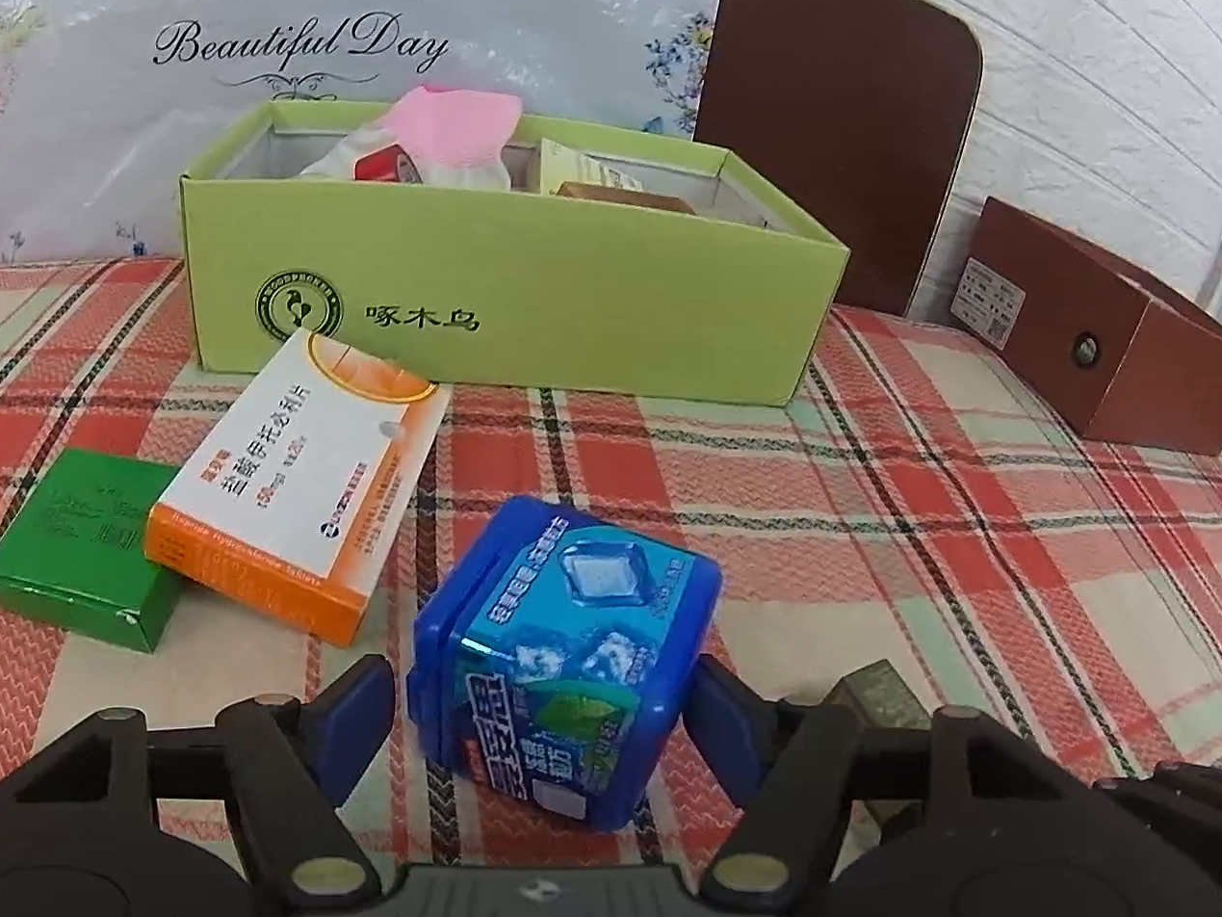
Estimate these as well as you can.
**Question:** Would the right arm have the shorter reach to the brown box seen at (1117,342), if arms stood at the photo's left and right edges?
**Answer:** yes

**Question:** If the frame stays fixed, which way must the picture move to put the brown box seen at (1117,342) in the centre, right or left?
**Answer:** left

